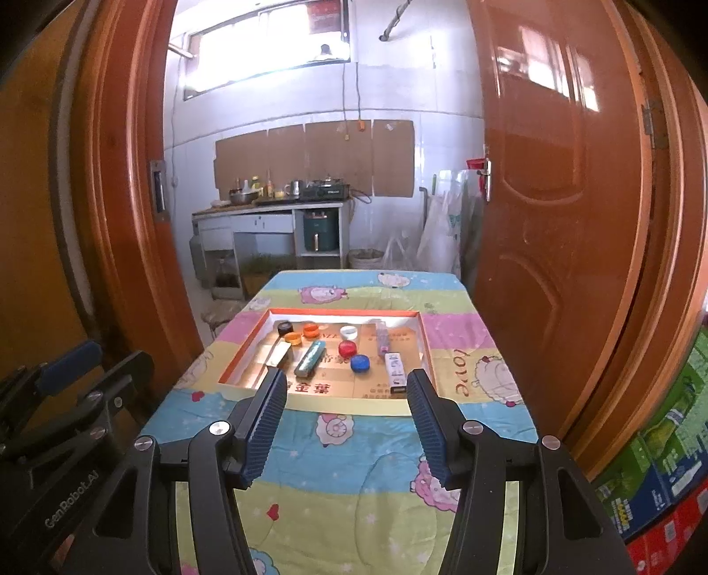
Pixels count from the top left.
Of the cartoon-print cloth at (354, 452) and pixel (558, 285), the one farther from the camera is pixel (558, 285).
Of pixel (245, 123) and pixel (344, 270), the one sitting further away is pixel (245, 123).
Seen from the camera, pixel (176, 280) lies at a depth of 0.39 metres.
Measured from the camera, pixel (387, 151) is 2.02 metres away.
